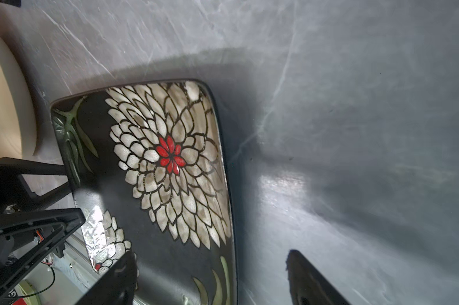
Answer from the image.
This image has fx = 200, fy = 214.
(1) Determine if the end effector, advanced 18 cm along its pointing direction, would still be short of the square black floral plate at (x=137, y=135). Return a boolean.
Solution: false
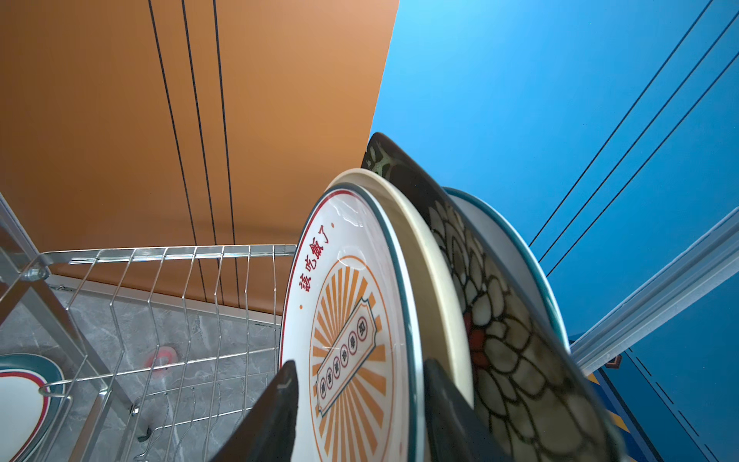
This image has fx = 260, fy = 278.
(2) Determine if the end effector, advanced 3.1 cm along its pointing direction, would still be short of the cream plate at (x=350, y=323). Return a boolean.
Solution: true
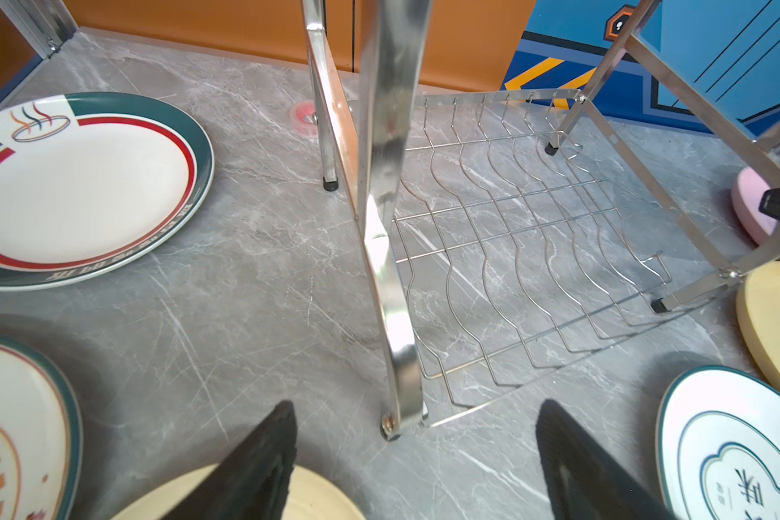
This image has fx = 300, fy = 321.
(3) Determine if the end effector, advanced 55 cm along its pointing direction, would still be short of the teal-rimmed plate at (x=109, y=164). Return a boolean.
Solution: false
